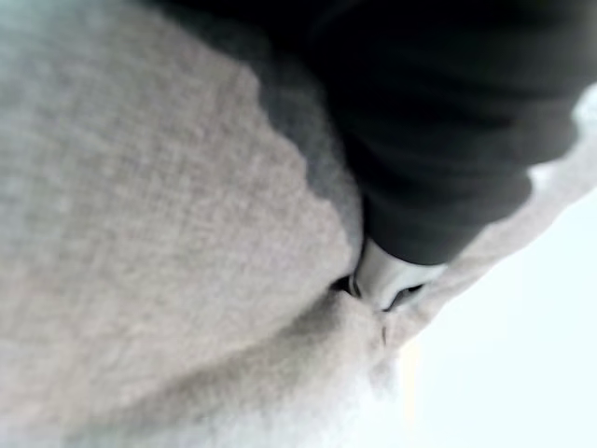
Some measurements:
The image puts the spot at (273,218) at a depth of 7 centimeters.
Measured from the camera, the cushion @ (141,234) is 5 centimeters away.
The depth of the spot at (165,359) is 6 centimeters.
The direct distance between the spot at (273,218) and the cushion @ (141,234) works out to 3 centimeters.
Going straight from the spot at (95,410) to the spot at (230,299) covers 3 centimeters.
The spot at (95,410) has a depth from the camera of 6 centimeters.
